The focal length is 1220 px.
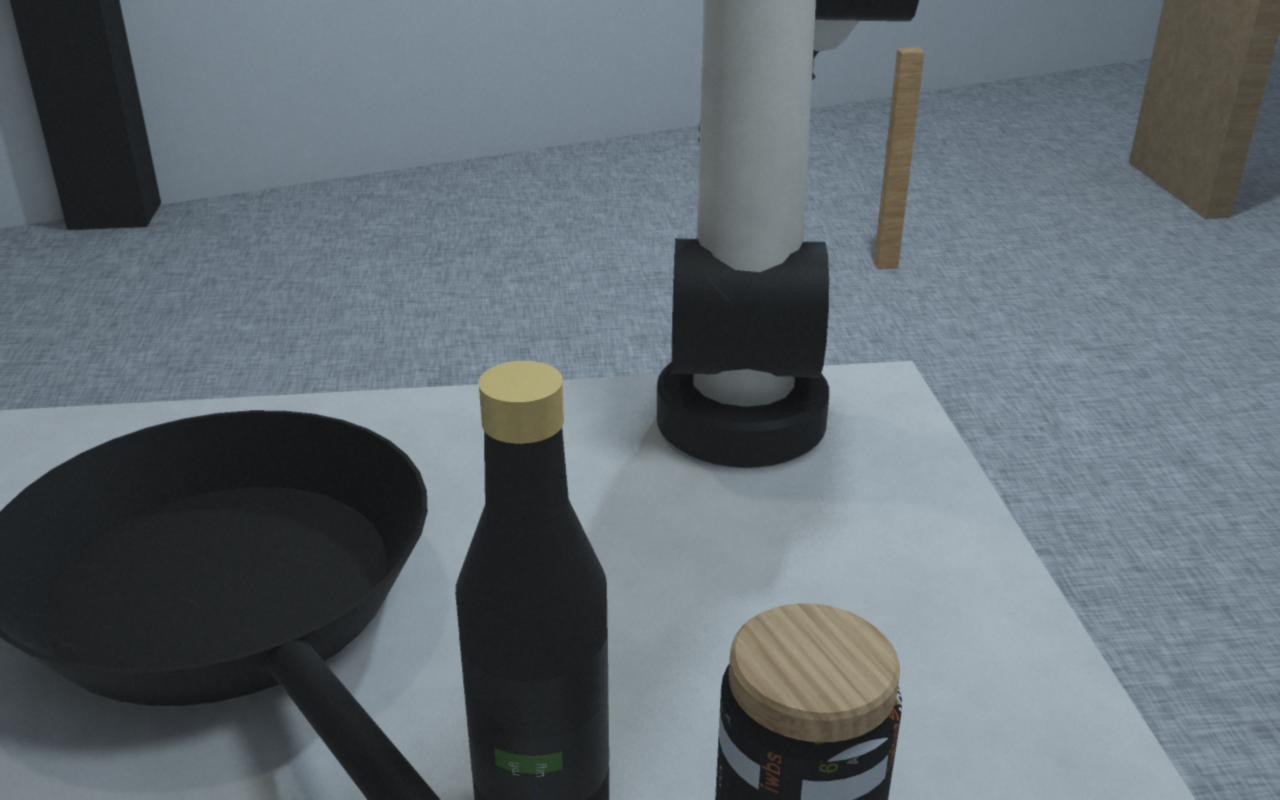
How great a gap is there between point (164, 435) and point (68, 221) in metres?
2.693

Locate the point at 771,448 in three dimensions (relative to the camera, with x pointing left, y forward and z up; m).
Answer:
(-0.086, 0.795, -0.032)

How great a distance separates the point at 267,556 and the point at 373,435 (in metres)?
0.096

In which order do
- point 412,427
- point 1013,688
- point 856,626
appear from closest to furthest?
point 856,626 → point 1013,688 → point 412,427

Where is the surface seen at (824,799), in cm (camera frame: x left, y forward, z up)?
(-7.0, 46.4, -15.2)

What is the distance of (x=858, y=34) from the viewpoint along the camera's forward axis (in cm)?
403.1

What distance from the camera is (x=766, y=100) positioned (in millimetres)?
742

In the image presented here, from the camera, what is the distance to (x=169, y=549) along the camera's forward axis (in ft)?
2.364

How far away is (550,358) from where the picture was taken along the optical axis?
8.427 feet

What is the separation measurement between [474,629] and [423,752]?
15.4cm

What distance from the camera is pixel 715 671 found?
2.098 ft

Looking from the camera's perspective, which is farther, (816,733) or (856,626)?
(856,626)

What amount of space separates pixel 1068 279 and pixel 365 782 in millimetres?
2715

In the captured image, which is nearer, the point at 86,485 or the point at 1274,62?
the point at 86,485

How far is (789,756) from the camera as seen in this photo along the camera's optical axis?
0.455m

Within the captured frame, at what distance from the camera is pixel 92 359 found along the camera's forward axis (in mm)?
2556

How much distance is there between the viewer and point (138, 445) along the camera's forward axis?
75.4 cm
